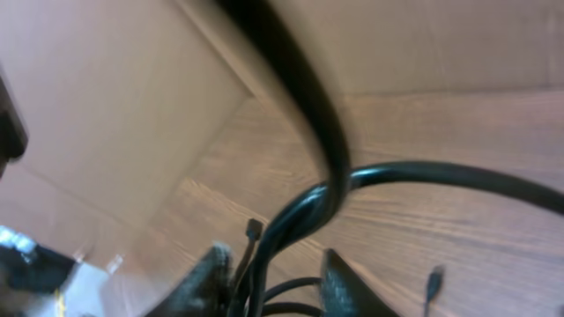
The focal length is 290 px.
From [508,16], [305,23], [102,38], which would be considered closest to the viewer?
[508,16]

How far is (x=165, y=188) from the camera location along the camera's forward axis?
0.972 metres

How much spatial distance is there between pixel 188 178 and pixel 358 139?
2.002 ft

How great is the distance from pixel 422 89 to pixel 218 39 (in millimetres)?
635

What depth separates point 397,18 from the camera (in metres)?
0.498

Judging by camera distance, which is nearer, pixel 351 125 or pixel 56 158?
pixel 351 125

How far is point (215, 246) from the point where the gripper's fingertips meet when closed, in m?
0.620

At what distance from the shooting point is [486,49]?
0.452m

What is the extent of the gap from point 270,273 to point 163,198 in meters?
0.588

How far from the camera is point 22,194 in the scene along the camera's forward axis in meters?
0.738

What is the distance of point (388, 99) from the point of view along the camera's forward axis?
0.640 meters

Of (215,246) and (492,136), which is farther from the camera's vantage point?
(215,246)

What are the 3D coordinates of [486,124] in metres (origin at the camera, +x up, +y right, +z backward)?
(0.053, 0.339, -0.464)

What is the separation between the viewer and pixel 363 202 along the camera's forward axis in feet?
1.678

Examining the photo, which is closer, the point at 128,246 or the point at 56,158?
the point at 56,158

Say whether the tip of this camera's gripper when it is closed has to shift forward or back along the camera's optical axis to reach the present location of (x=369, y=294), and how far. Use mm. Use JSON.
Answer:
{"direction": "back", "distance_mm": 31}

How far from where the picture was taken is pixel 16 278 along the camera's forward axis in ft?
9.525

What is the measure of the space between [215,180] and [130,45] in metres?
0.474

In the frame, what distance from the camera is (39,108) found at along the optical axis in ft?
2.411

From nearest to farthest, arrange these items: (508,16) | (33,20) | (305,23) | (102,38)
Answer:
(508,16)
(305,23)
(33,20)
(102,38)

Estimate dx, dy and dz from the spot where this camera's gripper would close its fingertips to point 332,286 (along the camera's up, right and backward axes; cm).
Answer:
(-0.2, 1.5, 1.4)

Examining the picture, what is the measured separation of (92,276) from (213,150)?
58.1cm

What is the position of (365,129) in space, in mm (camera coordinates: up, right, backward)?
(62, 187, -624)

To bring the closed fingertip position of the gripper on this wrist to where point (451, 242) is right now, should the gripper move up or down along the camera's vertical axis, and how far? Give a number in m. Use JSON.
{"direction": "down", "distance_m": 0.082}

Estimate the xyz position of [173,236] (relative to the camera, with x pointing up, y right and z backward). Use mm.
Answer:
(-224, -301, -806)

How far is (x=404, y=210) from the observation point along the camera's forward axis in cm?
45.6

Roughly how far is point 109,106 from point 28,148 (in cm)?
22.1
